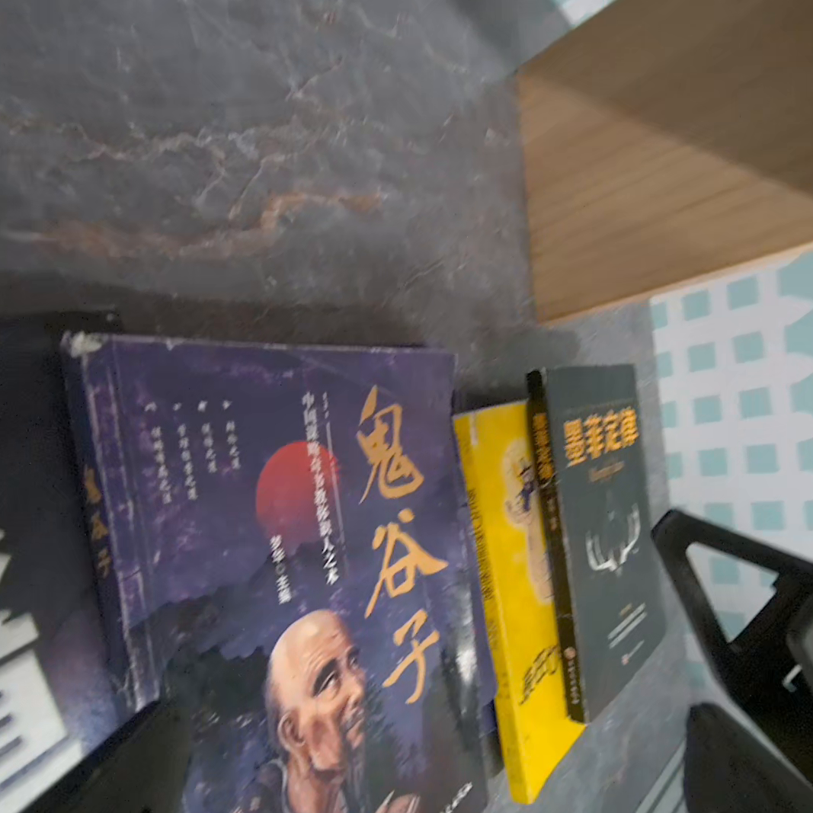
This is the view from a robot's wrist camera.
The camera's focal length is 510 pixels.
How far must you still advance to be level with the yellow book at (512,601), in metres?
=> about 0.165 metres
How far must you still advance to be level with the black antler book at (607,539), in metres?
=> about 0.231 metres
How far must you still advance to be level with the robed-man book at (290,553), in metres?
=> about 0.085 metres
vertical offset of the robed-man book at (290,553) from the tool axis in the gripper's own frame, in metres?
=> down: 0.027 metres
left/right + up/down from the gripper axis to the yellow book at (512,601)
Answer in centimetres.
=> right: 5.0 centimetres and down: 12.2 centimetres
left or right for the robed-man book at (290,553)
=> left
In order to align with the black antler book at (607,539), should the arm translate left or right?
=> right
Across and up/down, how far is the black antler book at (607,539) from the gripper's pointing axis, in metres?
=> right: 0.128 metres and down: 0.131 metres
